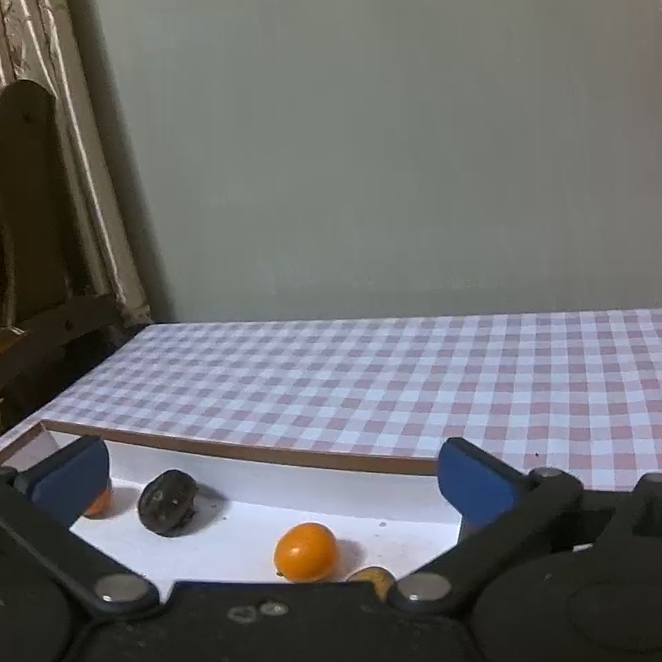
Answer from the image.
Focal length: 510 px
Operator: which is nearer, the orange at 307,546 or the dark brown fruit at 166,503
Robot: The orange
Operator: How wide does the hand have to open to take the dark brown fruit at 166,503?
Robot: Roughly 0.033 m
